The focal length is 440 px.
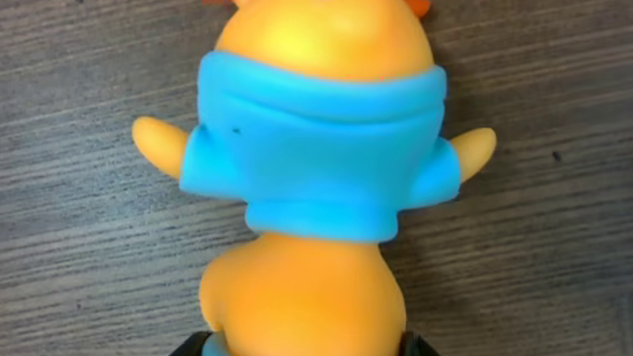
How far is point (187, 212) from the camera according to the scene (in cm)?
12.6

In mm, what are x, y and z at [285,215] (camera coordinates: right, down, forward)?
(-6, 7, 84)

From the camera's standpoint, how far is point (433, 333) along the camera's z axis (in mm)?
120

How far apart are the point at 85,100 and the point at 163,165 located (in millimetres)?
52

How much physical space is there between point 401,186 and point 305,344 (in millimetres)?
35

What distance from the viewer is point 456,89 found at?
123 millimetres

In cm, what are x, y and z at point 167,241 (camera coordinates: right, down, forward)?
(-4.3, 1.8, 12.6)

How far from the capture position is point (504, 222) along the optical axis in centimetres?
12.1

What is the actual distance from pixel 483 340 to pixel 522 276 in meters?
0.02

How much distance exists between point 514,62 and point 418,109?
0.06m

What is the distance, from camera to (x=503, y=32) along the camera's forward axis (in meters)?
0.12

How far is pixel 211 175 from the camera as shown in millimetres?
87

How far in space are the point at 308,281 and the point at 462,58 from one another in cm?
8.1

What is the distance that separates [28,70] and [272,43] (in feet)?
0.31

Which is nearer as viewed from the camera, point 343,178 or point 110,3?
point 343,178

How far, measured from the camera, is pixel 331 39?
0.254ft

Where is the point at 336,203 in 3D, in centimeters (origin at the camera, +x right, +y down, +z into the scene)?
(0.4, 0.5, 8.4)

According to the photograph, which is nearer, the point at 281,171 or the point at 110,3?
the point at 281,171

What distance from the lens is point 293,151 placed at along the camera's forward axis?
3.16 inches

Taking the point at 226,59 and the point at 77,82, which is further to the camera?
the point at 77,82

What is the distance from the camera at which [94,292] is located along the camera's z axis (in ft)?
0.41
